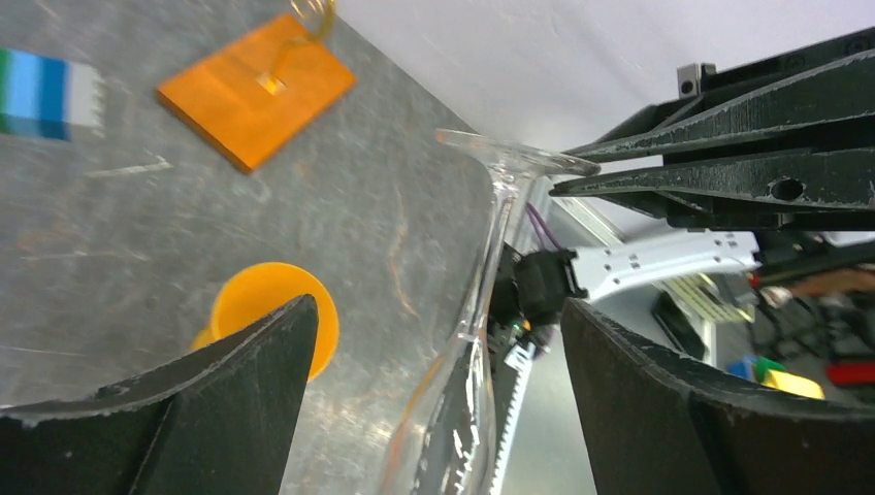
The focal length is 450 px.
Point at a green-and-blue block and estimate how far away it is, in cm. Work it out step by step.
Position in the image: (50, 87)
Endpoints: (48, 137), (53, 59)
Size in the image = sqrt((53 - 48)**2 + (137 - 59)**2) = 78 px
Real size ~ 7.0 cm
Distance = focal length * real size / size in the image = 450 * 7.0 / 78 = 40.4 cm
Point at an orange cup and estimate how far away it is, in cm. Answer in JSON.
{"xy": [268, 284], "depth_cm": 31.4}
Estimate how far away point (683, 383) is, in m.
0.077
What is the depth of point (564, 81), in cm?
66.5
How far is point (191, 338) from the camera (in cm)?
41.1
